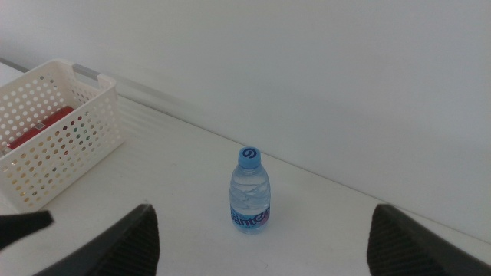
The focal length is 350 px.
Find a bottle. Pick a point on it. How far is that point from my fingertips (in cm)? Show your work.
Where the fingertips would meet: at (264, 229), depth ≈ 11.9 cm
Bottle: at (251, 191), depth ≈ 50.4 cm
Forward = object depth − fingertip depth = 50.4 − 11.9 = 38.5 cm
Right of the fingertips ≈ 0.2 cm
Down from the fingertips ≈ 4.7 cm
Total distance = √(forward² + right² + down²) = √(38.5² + 0.2² + 4.7²) = 38.8 cm
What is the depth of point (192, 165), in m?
0.677
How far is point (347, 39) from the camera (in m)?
0.469
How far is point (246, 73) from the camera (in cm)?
60.1
